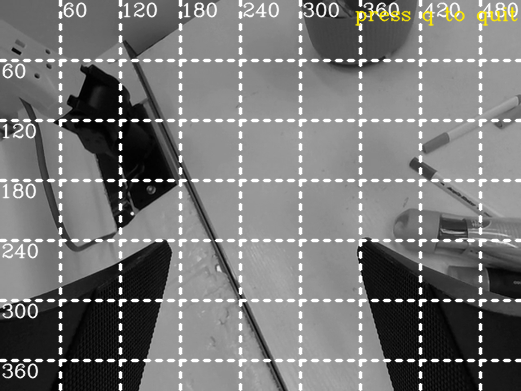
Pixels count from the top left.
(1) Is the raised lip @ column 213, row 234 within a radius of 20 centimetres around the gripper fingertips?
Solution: No
